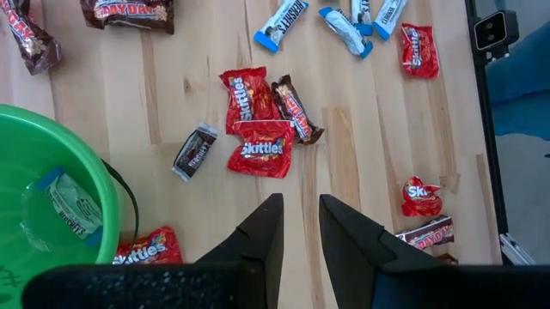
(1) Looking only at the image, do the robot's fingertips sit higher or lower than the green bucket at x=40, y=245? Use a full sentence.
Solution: In the image, the robot's fingertips appear higher than the green bucket at x=40, y=245.
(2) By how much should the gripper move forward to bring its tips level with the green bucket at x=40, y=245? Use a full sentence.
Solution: The gripper's remaining advance to be level with the green bucket at x=40, y=245 is 13.7 centimeters.
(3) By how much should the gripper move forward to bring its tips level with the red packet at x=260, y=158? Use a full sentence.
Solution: The gripper's remaining advance to be level with the red packet at x=260, y=158 is 22.3 centimeters.
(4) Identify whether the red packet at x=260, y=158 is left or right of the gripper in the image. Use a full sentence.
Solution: Aligning the TCP with the red packet at x=260, y=158 requires a shift to the left.
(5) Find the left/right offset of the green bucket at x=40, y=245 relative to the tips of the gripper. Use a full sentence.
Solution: The arm's lateral step to align the jaws with the green bucket at x=40, y=245 is 25.3 centimeters left.
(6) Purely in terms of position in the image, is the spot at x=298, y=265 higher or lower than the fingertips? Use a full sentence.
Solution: The spot at x=298, y=265 is lower in the image.
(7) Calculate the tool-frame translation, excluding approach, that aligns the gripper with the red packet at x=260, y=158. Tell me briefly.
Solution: Go 3.1 centimeters left and 6.2 centimeters down.
